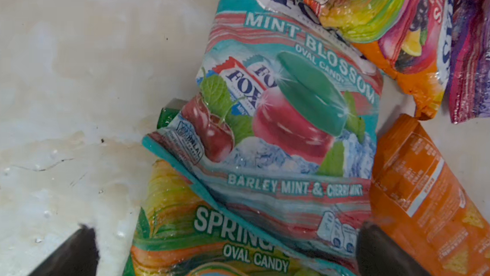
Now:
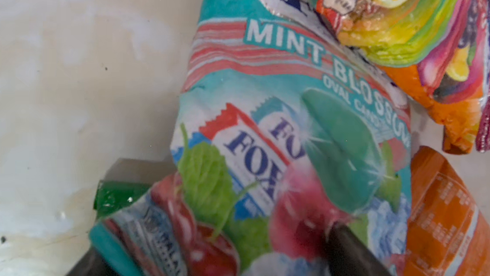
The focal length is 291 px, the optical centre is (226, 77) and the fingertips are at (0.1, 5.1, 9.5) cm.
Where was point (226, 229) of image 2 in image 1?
[226, 119]
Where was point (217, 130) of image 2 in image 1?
[222, 69]
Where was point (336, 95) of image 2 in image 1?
[304, 57]
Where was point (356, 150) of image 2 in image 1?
[318, 89]
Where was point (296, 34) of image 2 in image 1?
[279, 20]
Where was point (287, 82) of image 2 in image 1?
[269, 47]
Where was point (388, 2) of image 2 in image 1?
out of view
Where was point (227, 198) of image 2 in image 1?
[227, 103]
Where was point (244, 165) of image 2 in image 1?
[237, 87]
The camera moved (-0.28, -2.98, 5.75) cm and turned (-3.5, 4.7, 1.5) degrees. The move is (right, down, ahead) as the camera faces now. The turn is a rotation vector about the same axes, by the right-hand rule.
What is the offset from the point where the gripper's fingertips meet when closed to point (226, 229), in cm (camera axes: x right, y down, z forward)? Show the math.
Same point in image 1: (226, 119)
Lens distortion: small
Without the rotation = (226, 119) rotated by (3.5, -4.7, -1.5) degrees = (203, 101)
Parallax in y = 101 − 229 = -128 px
Pixels from centre = 101 − 77 = 24 px
Depth = (focal length × move down − pixels from centre × move ahead) / parallax = (291 × (-2.98) − 24 × 5.75) / (-128) = (-867.18 − 138) / (-128) = -1005.18 / (-128) = 7.9 cm
Right of the camera ≈ 0.0 cm
Down from the camera ≈ 3.8 cm
Offset = (right, down, depth) − fingertips = (0.0, 3.8, 7.9) − (0.1, 5.1, 9.5) = (-0.1, -1.3, -1.6) cm
Between the fingers? no
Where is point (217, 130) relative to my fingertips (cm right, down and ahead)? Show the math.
Same point in image 1: (222, 69)
Lens distortion: small
Without the rotation = (222, 69) rotated by (3.5, -4.7, -1.5) degrees = (198, 51)
Parallax in y = 51 − 130 = -79 px
Pixels from centre = 51 − 77 = -26 px
Depth = (focal length × move down − pixels from centre × move ahead) / parallax = (291 × (-2.98) − (-26) × 5.75) / (-79) = (-867.18 − (-149.5)) / (-79) = -717.68 / (-79) = 9.1 cm
Right of the camera ≈ -0.3 cm
Down from the camera ≈ 1.5 cm
Offset = (right, down, depth) − fingertips = (-0.3, 1.5, 9.1) − (0.1, 5.1, 9.5) = (-0.4, -3.6, -0.4) cm
Between the fingers? no
